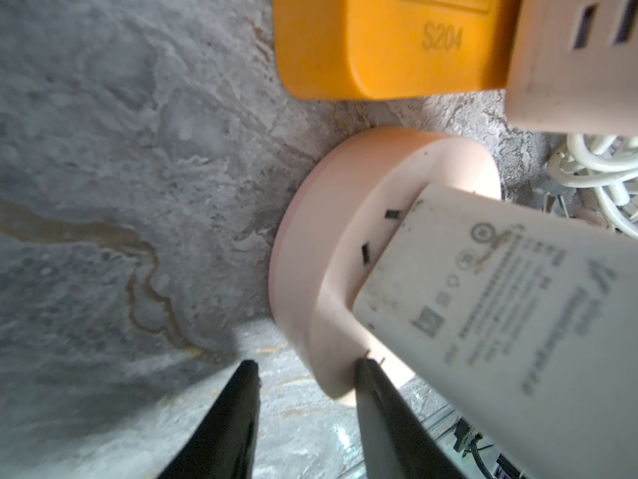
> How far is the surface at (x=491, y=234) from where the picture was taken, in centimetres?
7 centimetres
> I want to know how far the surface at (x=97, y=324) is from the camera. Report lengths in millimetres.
70 millimetres
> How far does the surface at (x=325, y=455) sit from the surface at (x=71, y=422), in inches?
6 inches
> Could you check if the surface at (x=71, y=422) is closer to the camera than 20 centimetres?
yes
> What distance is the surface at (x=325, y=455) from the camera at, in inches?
7 inches
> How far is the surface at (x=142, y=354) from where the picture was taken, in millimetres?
81 millimetres
